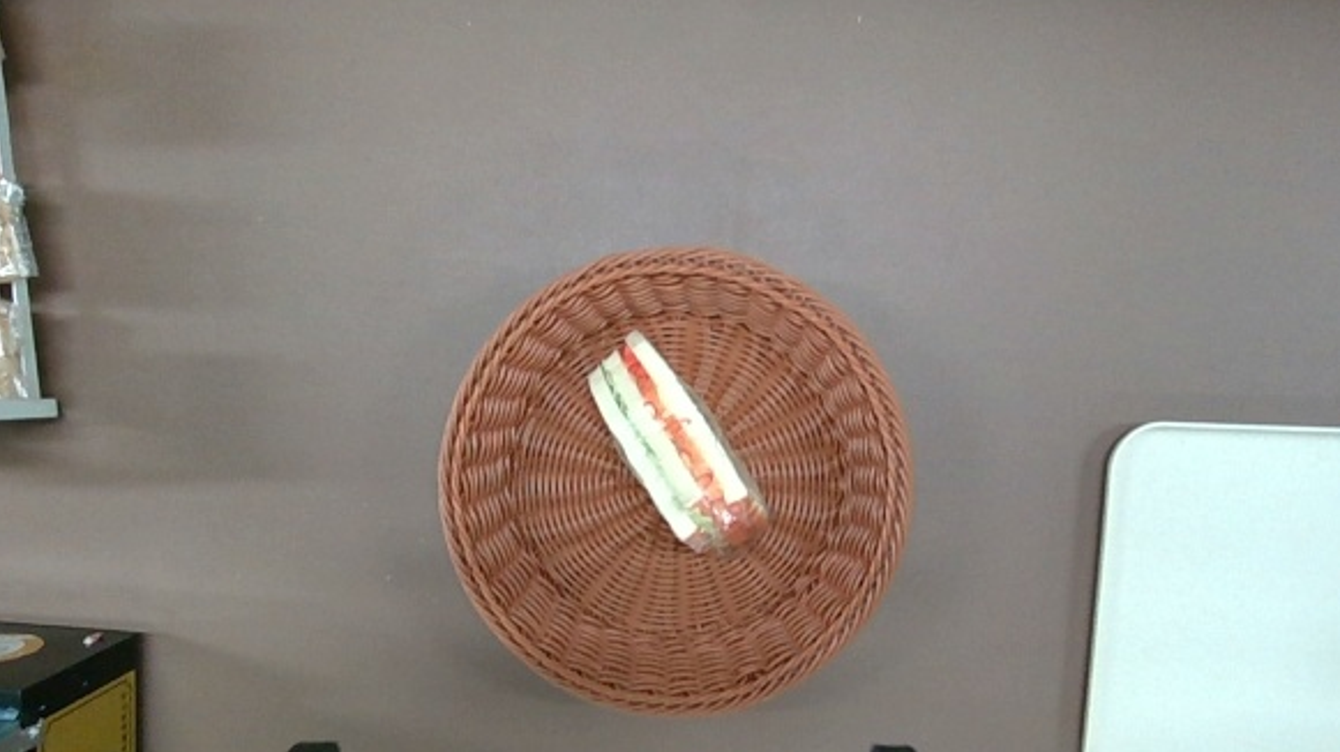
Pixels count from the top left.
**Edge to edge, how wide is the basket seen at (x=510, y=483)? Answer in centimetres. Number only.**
29.3

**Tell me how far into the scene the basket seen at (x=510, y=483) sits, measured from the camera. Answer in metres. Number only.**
0.596

